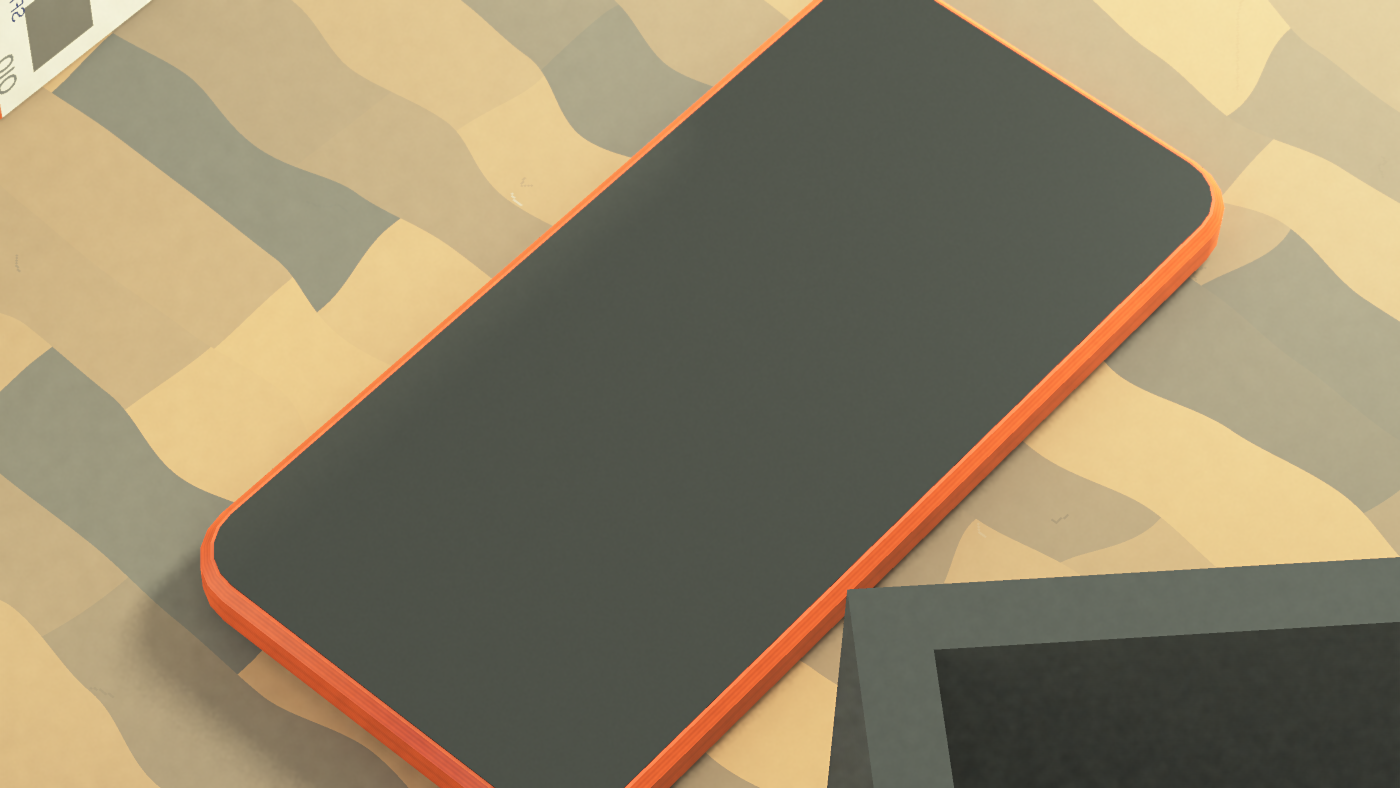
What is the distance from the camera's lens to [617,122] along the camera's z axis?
62.7 centimetres

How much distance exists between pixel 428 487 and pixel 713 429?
41mm

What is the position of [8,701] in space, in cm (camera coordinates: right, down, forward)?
(-9.5, 4.2, 56.1)

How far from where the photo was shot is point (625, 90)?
24.83 inches

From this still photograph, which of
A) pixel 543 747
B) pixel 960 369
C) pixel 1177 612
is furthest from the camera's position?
pixel 960 369

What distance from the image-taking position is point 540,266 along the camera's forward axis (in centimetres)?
59.9

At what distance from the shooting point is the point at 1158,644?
484 millimetres

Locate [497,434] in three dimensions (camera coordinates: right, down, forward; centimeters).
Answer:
(-2.9, 0.6, 58.0)

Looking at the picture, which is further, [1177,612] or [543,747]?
[543,747]

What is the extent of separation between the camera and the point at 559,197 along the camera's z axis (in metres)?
0.62

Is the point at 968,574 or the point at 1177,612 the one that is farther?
the point at 968,574

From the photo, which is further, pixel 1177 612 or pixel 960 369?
pixel 960 369

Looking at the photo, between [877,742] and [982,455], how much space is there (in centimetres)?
11.5

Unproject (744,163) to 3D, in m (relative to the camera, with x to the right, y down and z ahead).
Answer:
(0.007, -0.034, 0.612)

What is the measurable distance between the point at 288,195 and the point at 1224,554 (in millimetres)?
150

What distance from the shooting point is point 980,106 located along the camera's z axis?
0.62 metres

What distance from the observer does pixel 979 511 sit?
0.58 metres

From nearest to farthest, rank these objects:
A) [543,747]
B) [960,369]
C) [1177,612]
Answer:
[1177,612], [543,747], [960,369]

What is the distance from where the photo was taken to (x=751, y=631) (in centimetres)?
56.2

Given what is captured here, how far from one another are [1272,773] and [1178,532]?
0.256ft

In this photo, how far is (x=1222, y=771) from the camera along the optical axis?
0.51 meters

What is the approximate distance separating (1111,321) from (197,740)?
14.6 cm

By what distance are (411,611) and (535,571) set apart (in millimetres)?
18
